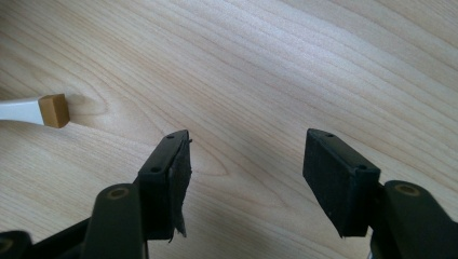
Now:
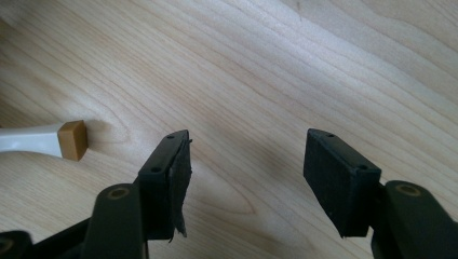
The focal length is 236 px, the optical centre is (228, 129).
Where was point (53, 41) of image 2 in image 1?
[34, 24]
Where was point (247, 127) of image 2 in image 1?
[216, 94]
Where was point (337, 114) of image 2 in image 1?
[298, 78]
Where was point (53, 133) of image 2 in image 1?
[34, 101]
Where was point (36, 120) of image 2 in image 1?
[20, 97]
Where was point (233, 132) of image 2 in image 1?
[203, 99]
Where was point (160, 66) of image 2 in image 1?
[133, 42]
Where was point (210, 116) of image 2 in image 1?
[180, 85]
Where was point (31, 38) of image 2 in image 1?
[14, 22]
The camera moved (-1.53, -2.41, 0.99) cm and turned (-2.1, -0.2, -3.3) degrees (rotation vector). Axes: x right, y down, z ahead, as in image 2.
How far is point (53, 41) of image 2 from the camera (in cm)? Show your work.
Same point in image 1: (34, 24)
Lens distortion: small
Corrected for the turn = (34, 24) rotated by (2.1, 0.2, 3.3) degrees = (39, 3)
Shift in y = 3 − 41 = -38 px
Pixels from centre = 3 − 129 = -126 px
Depth = (focal length × move down − pixels from centre × move ahead) / shift = (236 × (-2.41) − (-126) × 0.99) / (-38) = (-568.76 − (-124.74)) / (-38) = -444.02 / (-38) = 11.7 cm
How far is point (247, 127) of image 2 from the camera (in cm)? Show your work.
Same point in image 1: (216, 94)
Lens distortion: small
Corrected for the turn = (216, 94) rotated by (2.1, 0.2, 3.3) degrees = (219, 85)
Shift in y = 85 − 127 = -42 px
Pixels from centre = 85 − 129 = -44 px
Depth = (focal length × move down − pixels from centre × move ahead) / shift = (236 × (-2.41) − (-44) × 0.99) / (-42) = (-568.76 − (-43.56)) / (-42) = -525.2 / (-42) = 12.5 cm
